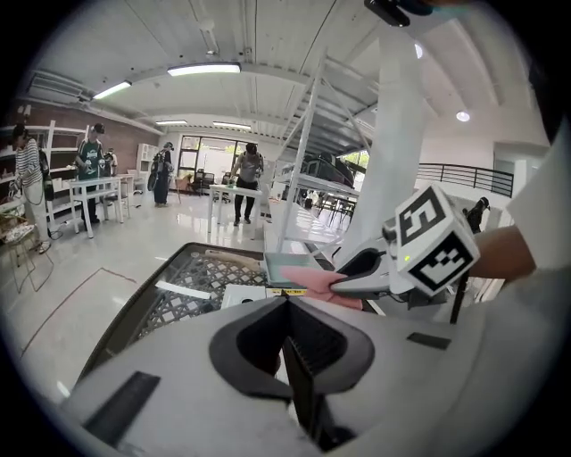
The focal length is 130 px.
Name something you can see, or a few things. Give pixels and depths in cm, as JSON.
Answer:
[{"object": "cloth", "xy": [314, 284], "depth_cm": 20.6}]

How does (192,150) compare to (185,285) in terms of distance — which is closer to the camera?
(185,285)

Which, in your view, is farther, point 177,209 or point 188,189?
point 188,189

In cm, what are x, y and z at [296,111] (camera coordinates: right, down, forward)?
(12.2, -138.0, 125.7)

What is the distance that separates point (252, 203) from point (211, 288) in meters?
2.657

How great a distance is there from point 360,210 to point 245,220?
8.519 feet

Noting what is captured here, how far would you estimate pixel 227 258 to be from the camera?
36.9 centimetres

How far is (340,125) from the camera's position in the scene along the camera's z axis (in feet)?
2.342

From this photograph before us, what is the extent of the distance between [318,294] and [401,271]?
14.0 centimetres

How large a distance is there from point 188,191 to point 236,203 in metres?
3.210

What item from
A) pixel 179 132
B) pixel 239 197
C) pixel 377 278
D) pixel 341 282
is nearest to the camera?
pixel 377 278

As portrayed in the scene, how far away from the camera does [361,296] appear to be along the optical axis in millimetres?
157

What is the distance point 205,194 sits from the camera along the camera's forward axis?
4.481 metres

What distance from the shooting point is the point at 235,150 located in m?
4.302

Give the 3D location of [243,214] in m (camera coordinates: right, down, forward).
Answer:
(-1.090, -0.374, 3.292)

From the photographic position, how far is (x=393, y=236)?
13.5 cm

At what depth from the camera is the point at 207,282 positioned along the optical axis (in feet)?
1.111

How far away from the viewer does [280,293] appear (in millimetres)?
253
